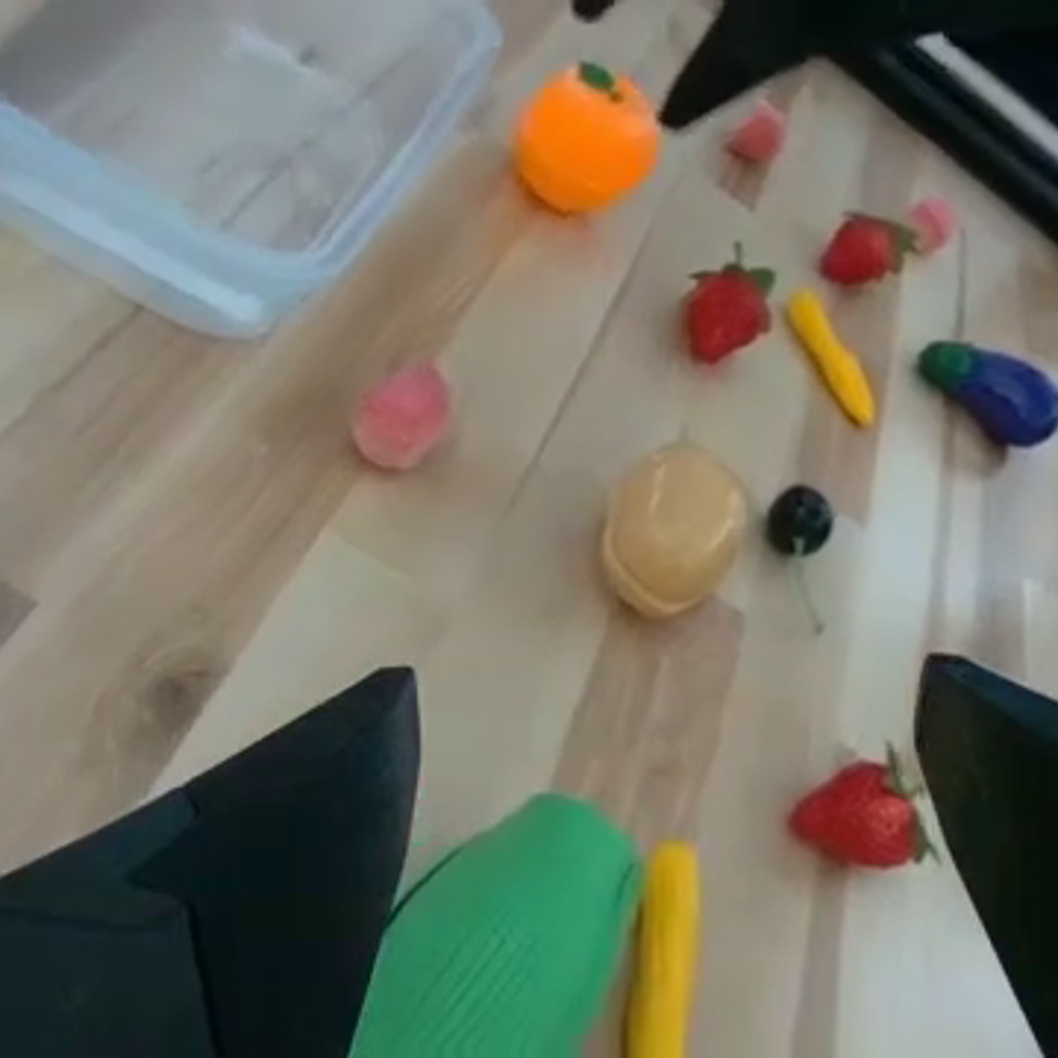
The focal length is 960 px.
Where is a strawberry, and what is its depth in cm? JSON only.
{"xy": [727, 304], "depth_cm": 37.0}
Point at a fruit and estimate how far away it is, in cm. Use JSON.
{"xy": [589, 121], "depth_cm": 35.4}
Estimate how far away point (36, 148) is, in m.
0.21
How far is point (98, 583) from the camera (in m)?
0.23
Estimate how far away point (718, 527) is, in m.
0.29
